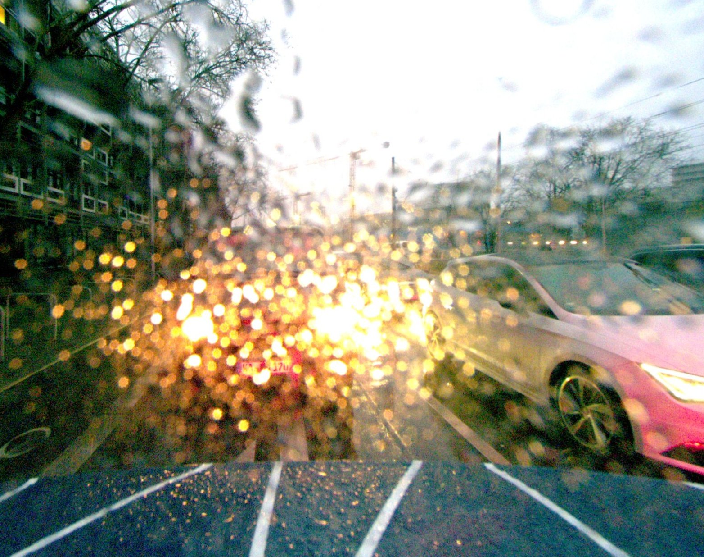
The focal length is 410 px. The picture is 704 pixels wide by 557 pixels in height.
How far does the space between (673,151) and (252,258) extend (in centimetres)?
7550

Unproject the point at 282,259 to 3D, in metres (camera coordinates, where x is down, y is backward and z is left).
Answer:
(-0.27, -5.53, 1.00)

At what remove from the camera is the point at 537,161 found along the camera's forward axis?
59.9 metres

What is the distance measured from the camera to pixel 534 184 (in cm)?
6107

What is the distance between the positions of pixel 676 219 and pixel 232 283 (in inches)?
2206

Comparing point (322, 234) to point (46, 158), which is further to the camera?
point (322, 234)

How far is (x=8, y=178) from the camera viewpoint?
1712 centimetres

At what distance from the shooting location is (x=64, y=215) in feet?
74.5

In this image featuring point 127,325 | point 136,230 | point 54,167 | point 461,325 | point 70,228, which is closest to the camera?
point 461,325

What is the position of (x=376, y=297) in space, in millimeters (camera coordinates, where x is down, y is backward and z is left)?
(441, -10424, -497)

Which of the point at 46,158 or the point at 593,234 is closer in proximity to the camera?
the point at 46,158

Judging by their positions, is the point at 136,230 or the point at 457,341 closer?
the point at 457,341

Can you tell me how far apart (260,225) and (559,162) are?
41549mm

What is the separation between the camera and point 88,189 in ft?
93.9

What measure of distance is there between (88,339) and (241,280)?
4.66 metres

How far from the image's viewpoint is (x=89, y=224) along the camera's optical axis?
94.3 feet

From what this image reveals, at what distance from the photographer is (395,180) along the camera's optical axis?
3867 centimetres

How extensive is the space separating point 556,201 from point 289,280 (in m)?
63.1

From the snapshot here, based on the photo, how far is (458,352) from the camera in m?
5.07

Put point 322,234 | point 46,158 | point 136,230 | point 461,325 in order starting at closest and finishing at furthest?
point 461,325, point 46,158, point 136,230, point 322,234

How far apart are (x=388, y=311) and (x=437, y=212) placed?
7473 centimetres

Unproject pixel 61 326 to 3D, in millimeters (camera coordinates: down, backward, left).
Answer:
(1119, -8395, 6641)

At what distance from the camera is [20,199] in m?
18.2
